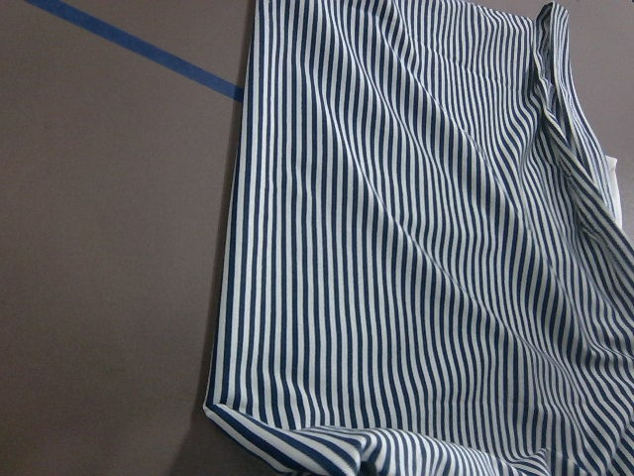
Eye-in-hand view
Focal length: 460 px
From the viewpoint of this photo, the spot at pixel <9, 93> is eight inches away.
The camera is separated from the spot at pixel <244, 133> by ten inches.
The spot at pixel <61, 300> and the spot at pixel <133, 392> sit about two inches from each other.
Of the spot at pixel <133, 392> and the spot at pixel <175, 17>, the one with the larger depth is the spot at pixel <175, 17>.
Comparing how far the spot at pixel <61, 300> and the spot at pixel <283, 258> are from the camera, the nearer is the spot at pixel <61, 300>.
